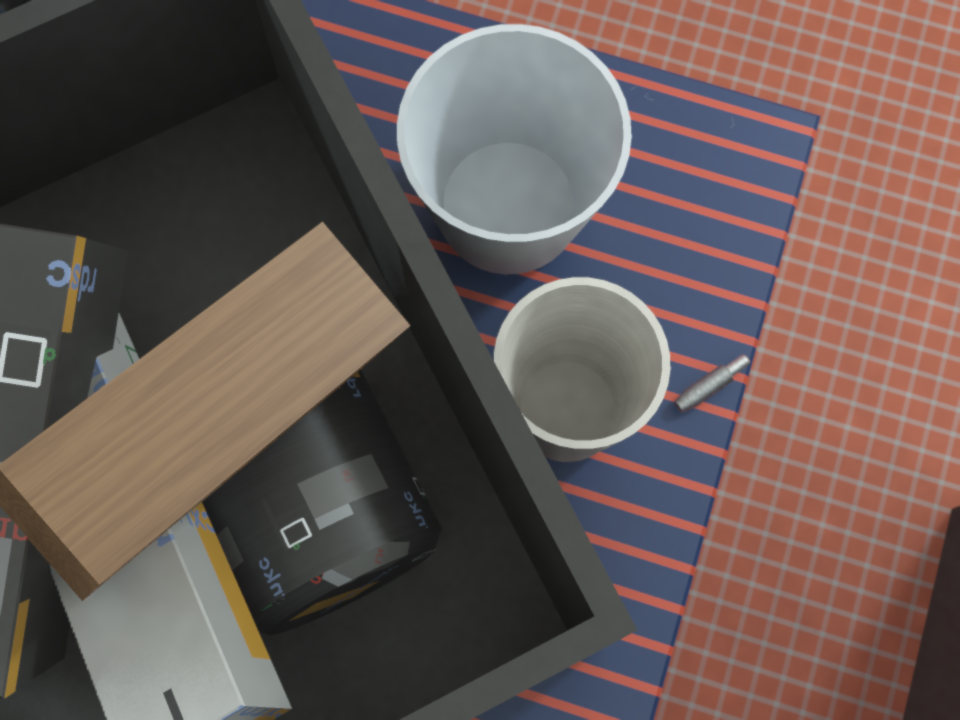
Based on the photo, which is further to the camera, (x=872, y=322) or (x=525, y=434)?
(x=872, y=322)

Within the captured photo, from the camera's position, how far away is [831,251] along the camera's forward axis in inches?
52.56

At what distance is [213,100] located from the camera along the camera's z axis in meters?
0.604

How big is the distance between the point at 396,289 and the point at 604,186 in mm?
96

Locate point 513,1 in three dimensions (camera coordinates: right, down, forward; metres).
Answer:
(0.035, -0.372, 1.400)

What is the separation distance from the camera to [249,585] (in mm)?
490

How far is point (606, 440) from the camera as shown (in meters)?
0.492

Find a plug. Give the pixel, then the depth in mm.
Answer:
(710, 384), 575 mm

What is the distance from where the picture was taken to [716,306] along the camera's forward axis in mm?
593

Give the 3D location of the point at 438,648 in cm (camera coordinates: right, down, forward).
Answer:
(-1.7, 11.8, 55.3)

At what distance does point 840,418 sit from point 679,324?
2.468 feet

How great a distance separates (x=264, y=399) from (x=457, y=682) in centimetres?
17.7

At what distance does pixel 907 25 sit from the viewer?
1396 millimetres

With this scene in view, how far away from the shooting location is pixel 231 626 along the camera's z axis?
0.458m

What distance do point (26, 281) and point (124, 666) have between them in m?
0.131

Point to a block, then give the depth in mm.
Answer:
(195,410), 424 mm

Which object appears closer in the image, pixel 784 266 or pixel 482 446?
pixel 482 446

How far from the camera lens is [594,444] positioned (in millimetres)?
492

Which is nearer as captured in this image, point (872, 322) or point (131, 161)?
point (131, 161)
